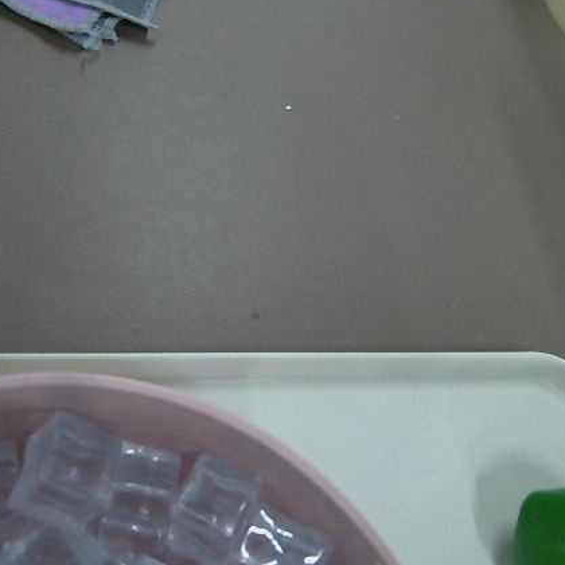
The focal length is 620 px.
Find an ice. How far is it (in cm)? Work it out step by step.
Location: (62, 488)
Endpoints: (51, 523), (86, 420)
Apparent size = √((86 - 51)² + (523 - 420)²) = 109 px
Physical size ≈ 2.9 cm
Distance from the camera = focal length · physical size / apparent size = 620 · 2.9 / 109 = 16.5 cm
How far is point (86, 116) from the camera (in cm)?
31.0
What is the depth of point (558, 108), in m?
0.369
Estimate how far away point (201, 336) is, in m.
0.276
